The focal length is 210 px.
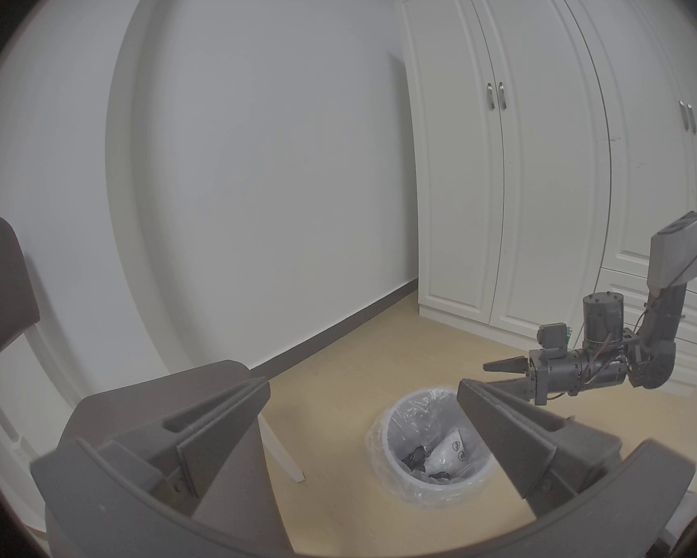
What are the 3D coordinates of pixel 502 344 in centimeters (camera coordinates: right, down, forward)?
(72.4, 30.9, 80.8)

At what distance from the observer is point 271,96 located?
57.5cm

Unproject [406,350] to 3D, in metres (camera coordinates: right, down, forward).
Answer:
(0.262, 0.327, 0.905)

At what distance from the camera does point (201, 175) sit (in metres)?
0.52

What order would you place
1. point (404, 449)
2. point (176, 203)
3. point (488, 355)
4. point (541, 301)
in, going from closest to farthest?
point (404, 449)
point (176, 203)
point (541, 301)
point (488, 355)

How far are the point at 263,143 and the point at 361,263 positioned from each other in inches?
26.83

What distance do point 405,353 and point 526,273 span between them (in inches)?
24.13

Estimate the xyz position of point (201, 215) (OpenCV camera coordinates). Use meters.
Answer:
(-0.450, -0.192, 0.548)

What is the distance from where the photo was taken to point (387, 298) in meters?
1.25

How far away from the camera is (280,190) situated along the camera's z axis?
700mm

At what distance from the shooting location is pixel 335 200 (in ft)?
2.83

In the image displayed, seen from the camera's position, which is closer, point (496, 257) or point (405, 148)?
point (496, 257)

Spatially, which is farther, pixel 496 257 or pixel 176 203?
pixel 496 257

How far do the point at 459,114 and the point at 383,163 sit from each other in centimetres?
45.6

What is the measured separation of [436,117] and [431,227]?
0.50 m

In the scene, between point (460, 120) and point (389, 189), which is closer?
point (460, 120)

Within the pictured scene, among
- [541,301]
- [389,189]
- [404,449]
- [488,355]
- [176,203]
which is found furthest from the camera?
[389,189]

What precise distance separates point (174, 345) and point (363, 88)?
4.388ft

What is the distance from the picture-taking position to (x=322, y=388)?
754 millimetres

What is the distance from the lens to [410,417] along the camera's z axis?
0.38m

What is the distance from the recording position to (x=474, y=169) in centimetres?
68.5

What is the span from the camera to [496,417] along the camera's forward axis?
0.06 meters

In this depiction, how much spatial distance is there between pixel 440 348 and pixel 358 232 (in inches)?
26.22
